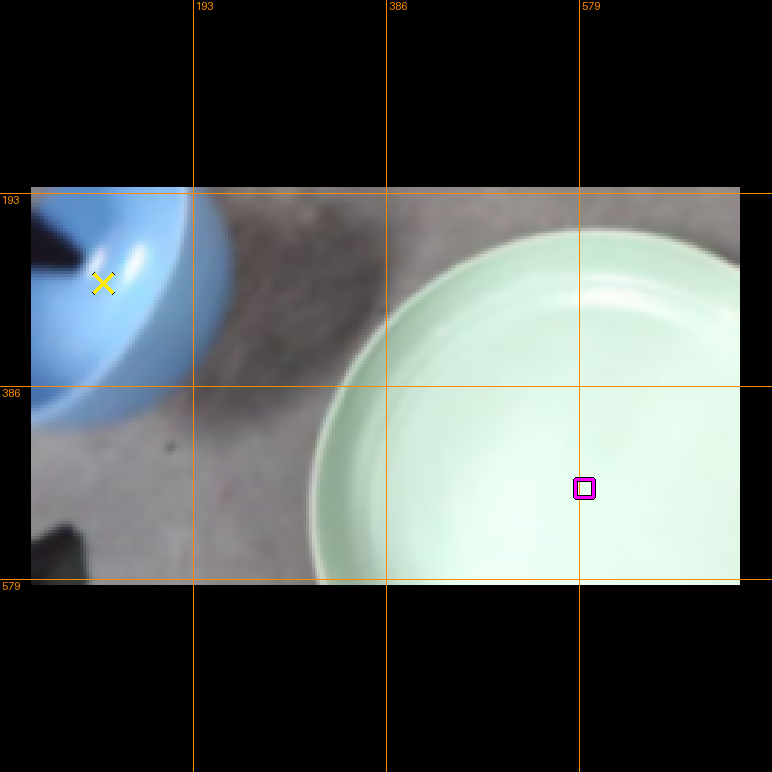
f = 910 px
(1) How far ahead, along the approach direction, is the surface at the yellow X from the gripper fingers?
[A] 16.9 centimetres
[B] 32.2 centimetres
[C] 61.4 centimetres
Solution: [B] 32.2 centimetres
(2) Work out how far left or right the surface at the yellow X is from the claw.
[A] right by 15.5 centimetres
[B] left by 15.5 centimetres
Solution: [B] left by 15.5 centimetres
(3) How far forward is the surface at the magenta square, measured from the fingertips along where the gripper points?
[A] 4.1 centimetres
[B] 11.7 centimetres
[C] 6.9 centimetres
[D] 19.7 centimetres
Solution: [D] 19.7 centimetres
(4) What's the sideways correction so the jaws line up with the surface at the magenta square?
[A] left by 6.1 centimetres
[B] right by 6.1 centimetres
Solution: [B] right by 6.1 centimetres
